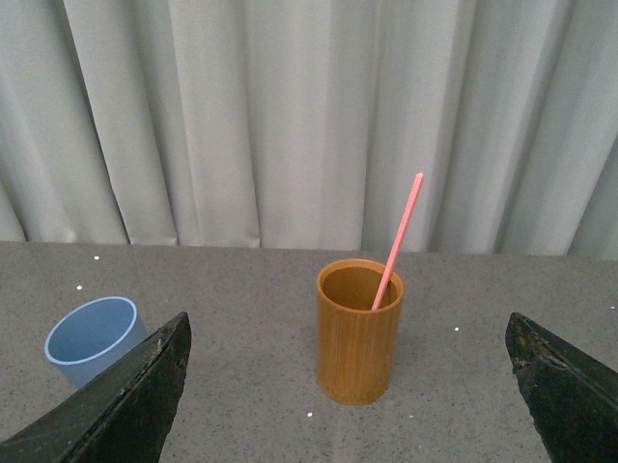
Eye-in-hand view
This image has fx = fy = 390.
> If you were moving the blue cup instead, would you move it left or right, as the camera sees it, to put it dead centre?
right
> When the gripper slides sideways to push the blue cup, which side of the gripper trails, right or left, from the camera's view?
right
